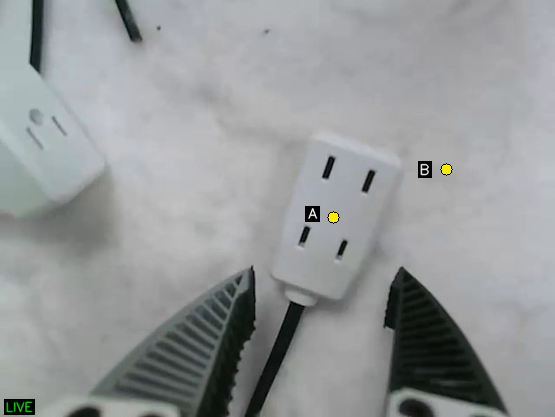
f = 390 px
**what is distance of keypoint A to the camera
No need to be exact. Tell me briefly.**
Roughly 12 cm from the viewpoint.

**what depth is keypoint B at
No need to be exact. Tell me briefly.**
Close to 13 cm.

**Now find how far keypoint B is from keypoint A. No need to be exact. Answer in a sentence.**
I'd say 4 cm.

